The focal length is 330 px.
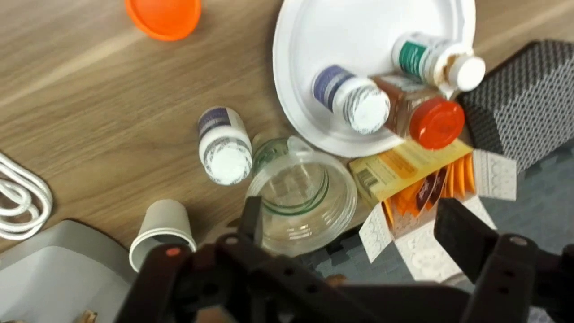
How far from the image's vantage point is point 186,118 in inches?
12.96

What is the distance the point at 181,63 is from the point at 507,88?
343 mm

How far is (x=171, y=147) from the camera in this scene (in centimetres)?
33.9

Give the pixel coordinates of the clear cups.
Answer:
(309, 211)

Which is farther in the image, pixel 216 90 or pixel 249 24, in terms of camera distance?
pixel 216 90

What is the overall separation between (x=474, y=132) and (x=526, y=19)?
0.443 feet

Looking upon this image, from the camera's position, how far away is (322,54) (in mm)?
332

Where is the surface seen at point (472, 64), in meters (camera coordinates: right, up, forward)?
(0.152, 0.081, 0.272)

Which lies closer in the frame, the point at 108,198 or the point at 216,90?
the point at 216,90

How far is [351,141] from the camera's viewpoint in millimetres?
372

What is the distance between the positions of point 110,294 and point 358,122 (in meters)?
0.279

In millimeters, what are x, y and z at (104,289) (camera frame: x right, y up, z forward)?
(-172, -118, 308)

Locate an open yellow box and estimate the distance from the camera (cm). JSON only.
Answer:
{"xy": [416, 161], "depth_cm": 35.8}

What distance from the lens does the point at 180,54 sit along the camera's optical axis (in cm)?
30.0

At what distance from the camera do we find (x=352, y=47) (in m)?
0.338

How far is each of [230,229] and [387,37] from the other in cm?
28.2

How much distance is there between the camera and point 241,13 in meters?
0.297

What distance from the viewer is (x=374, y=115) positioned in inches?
11.13

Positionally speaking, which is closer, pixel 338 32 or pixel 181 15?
pixel 181 15
